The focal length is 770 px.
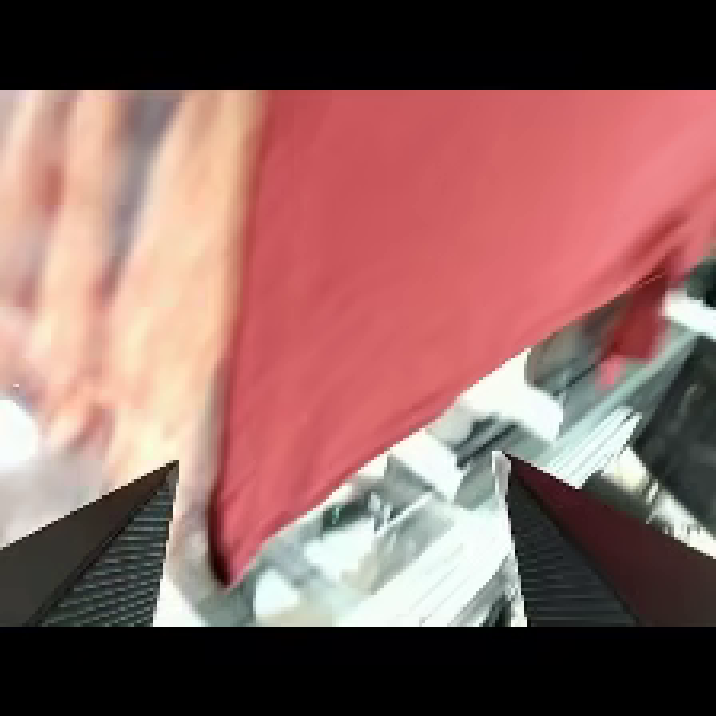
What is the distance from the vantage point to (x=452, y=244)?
13.26 inches

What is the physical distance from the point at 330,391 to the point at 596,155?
0.683 ft

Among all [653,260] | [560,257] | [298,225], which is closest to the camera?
[298,225]

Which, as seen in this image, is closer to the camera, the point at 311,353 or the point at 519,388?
the point at 311,353

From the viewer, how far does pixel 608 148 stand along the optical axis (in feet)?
1.383

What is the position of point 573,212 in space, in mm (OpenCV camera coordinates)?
(135, -89, 433)

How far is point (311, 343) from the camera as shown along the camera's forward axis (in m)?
0.290

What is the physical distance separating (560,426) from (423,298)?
0.397 m

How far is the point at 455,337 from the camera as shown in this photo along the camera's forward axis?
0.400 meters

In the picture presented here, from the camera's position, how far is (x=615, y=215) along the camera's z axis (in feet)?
1.625

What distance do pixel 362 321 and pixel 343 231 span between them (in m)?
0.056

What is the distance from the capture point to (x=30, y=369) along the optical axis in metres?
0.191

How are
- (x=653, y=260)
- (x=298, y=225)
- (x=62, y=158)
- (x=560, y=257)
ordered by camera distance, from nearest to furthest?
(x=62, y=158) → (x=298, y=225) → (x=560, y=257) → (x=653, y=260)

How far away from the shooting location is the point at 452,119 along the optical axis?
0.922 feet

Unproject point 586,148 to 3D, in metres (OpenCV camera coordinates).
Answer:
(0.131, -0.115, 0.397)

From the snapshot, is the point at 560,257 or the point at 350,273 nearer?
the point at 350,273

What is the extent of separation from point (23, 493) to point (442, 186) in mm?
190

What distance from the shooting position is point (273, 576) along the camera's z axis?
384 mm

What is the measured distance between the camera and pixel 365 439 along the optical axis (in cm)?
38.3

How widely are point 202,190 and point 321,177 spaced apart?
49 mm

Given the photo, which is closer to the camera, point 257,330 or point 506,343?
point 257,330

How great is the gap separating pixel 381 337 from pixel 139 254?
6.10 inches

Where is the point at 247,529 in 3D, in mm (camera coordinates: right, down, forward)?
(-37, 69, 333)
